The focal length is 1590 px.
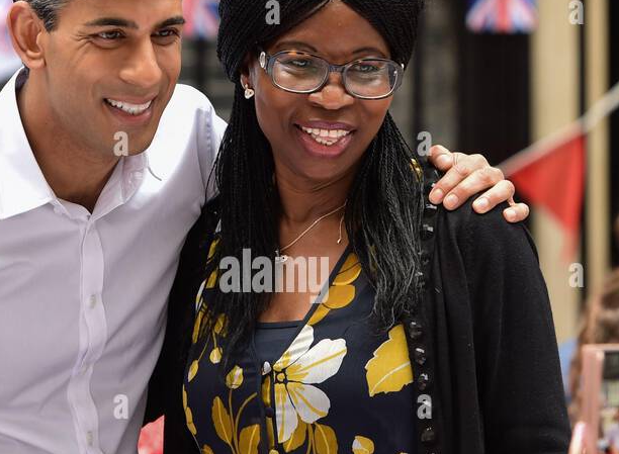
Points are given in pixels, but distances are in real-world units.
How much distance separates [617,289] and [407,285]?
151cm

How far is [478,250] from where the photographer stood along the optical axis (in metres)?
2.57

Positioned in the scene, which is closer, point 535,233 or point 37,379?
point 37,379

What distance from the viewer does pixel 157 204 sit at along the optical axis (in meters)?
2.73

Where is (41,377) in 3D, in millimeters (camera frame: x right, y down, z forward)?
(-443, 249, 2615)

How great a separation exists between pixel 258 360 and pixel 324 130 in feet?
1.25

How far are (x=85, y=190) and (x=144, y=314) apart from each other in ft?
0.77

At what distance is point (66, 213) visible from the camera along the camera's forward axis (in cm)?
261

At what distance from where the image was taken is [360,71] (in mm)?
2538

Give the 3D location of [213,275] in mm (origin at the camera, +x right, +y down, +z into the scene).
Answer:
(-163, 83, 2702)

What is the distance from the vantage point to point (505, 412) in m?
2.51

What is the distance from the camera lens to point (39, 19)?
8.40ft

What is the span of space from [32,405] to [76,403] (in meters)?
0.07

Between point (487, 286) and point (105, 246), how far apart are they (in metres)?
0.63

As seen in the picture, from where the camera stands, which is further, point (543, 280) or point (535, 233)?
point (535, 233)

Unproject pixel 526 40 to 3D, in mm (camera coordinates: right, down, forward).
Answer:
(961, -822, 7133)

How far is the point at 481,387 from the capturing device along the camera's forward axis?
2549mm

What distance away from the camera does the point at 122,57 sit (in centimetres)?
250

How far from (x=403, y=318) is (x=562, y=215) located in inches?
160

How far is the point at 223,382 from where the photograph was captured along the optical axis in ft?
8.36
